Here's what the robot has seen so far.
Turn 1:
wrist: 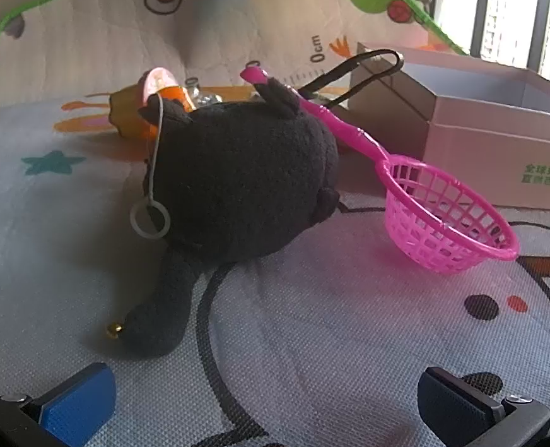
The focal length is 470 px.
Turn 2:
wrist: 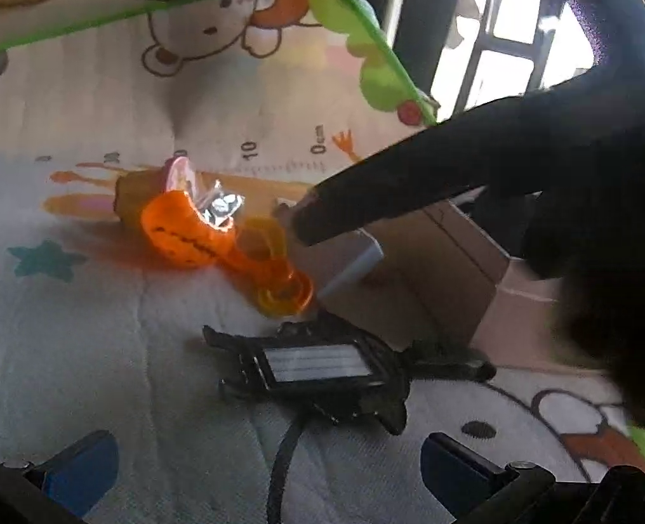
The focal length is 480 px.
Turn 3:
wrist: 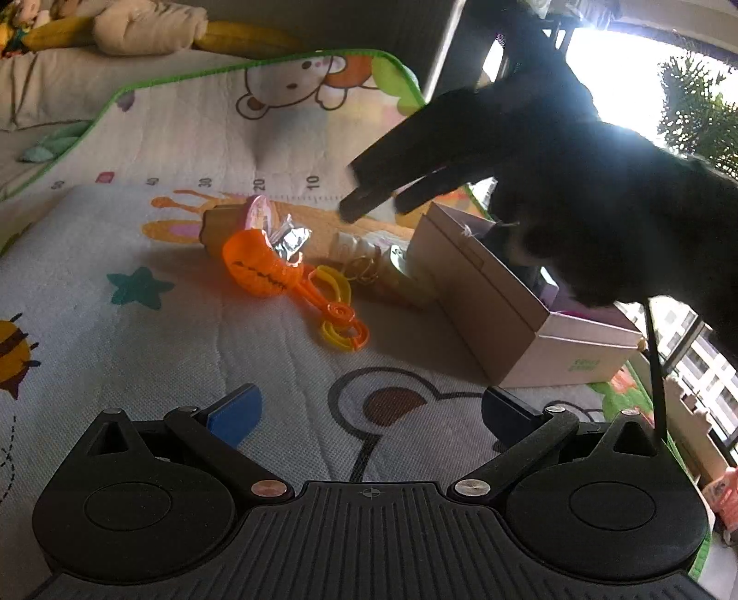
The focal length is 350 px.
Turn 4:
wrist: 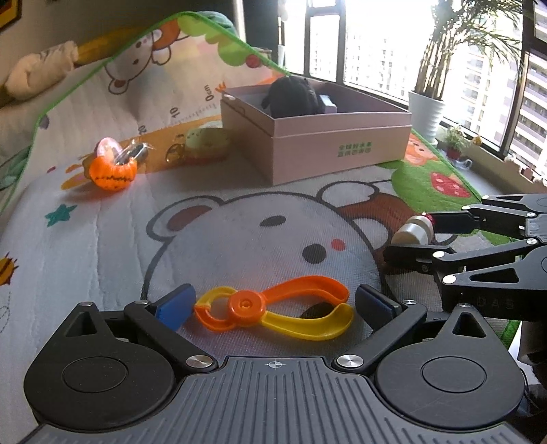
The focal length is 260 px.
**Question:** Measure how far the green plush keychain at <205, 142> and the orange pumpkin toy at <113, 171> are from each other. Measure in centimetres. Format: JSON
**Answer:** {"value_cm": 11.1}

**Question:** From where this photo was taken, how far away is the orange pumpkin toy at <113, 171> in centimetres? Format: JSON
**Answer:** {"value_cm": 22.3}

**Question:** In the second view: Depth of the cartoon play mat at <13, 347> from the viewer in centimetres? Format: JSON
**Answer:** {"value_cm": 16.2}

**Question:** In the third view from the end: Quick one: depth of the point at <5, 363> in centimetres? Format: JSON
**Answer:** {"value_cm": 15.2}

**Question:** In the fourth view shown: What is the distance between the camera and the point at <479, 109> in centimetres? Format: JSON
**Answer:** {"value_cm": 134.3}

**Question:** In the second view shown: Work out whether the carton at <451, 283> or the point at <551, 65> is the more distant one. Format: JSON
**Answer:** {"value": "point at <551, 65>"}

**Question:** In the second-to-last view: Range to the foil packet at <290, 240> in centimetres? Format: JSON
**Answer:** {"value_cm": 24.8}

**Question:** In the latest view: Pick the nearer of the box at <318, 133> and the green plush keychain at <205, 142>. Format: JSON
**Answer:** {"value": "box"}

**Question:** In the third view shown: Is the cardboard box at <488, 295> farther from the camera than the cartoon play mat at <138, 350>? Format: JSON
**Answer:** {"value": true}

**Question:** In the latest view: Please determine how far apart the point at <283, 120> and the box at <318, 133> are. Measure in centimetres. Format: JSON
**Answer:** {"value_cm": 3.9}

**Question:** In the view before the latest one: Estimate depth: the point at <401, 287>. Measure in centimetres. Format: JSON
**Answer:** {"value_cm": 26.3}

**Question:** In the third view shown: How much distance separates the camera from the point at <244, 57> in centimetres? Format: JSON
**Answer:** {"value_cm": 85.1}

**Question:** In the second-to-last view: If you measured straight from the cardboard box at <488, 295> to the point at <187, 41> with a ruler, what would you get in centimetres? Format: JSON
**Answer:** {"value_cm": 111.1}

